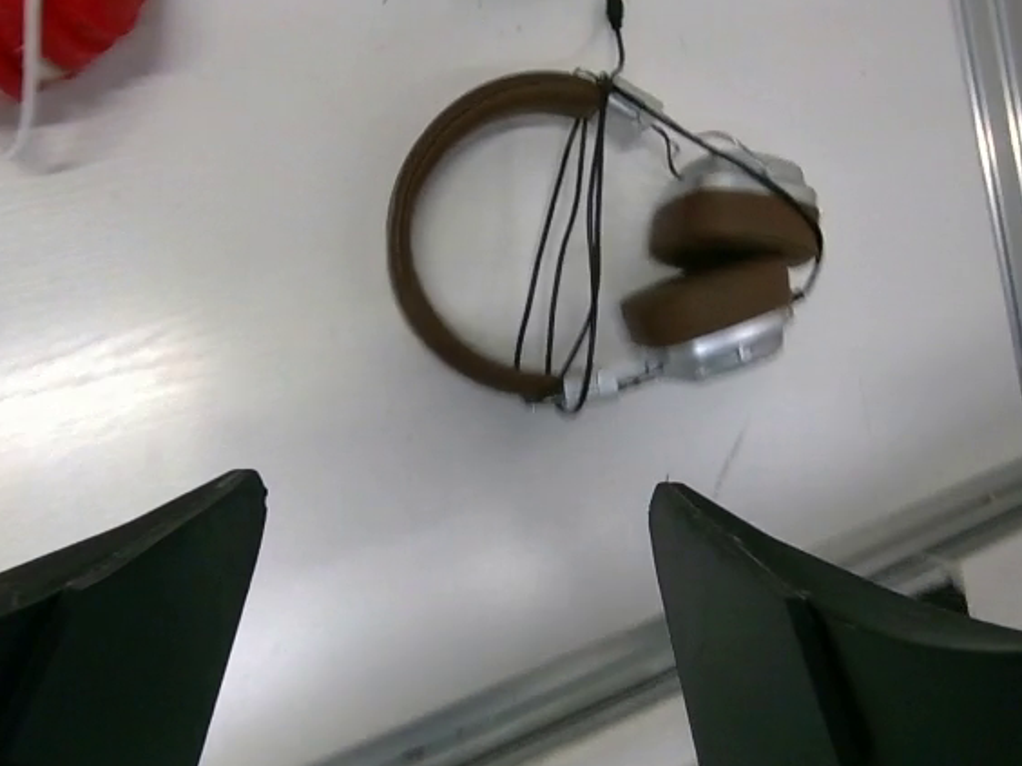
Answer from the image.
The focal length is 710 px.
Going left to right through the image, is the brown headband the first of the headphones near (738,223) and the brown headband you would count? -> Yes.
To spot the headphones near the beginning of an edge-to-edge sweep of the photo, should the sweep begin at the left or right edge? -> Right.
